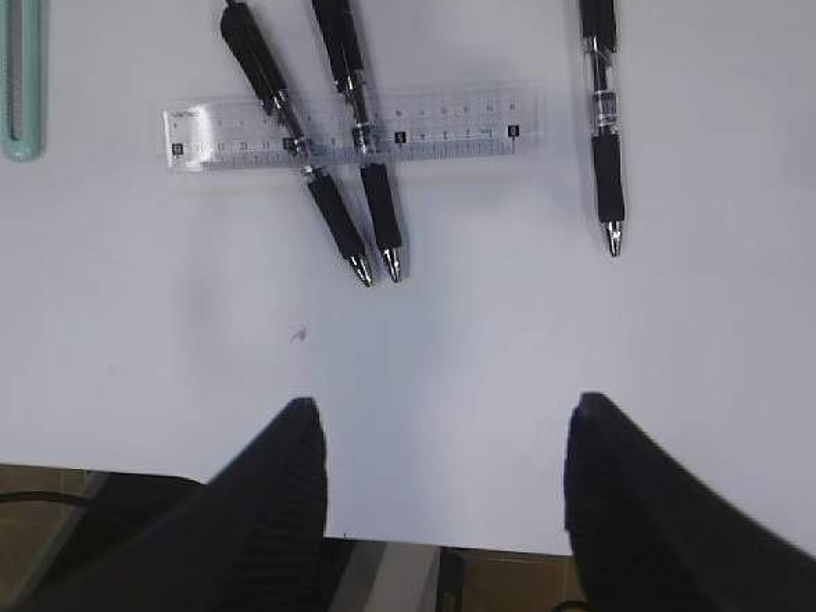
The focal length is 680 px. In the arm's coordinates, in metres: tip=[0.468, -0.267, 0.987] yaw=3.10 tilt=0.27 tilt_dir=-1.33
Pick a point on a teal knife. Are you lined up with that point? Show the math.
Teal knife: at (21, 61)
Where the gripper would land: (465, 257)
Gap right in the picture ≈ -0.204 m
Gap up in the picture ≈ 0.089 m
Picture right, in the arm's axes = (cos(yaw), sin(yaw)) = (cos(3.10), sin(3.10)) = (-0.999, 0.042)
Picture up, in the arm's axes = (-sin(yaw), cos(yaw)) = (-0.042, -0.999)
Move = gap right × picture right + gap up × picture up = -0.204 × (-0.999, 0.042) + 0.089 × (-0.042, -0.999) = (0.200, -0.097) m
New position = tip + move = (0.468, -0.267) + (0.200, -0.097) = (0.668, -0.364) m
Distance to move = √(0.200² + (-0.097)²) = 0.222 m
Lined up (within 0.02 m)? 0.222 ≥ 0.02, so no
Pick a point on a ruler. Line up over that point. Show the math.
Ruler: at (444, 125)
Where the gripper would land: (465, 257)
Gap right in the picture ≈ -0.009 m
Gap up in the picture ≈ 0.060 m
Picture right, in the arm's axes = (cos(yaw), sin(yaw)) = (cos(3.10), sin(3.10)) = (-0.999, 0.042)
Picture up, in the arm's axes = (-sin(yaw), cos(yaw)) = (-0.042, -0.999)
Move = gap right × picture right + gap up × picture up = -0.009 × (-0.999, 0.042) + 0.060 × (-0.042, -0.999) = (0.006, -0.060) m
New position = tip + move = (0.468, -0.267) + (0.006, -0.060) = (0.474, -0.327) m
Distance to move = √(0.006² + (-0.060)²) = 0.060 m
Lined up before moving (within 0.02 m)? 0.060 ≥ 0.02, so no
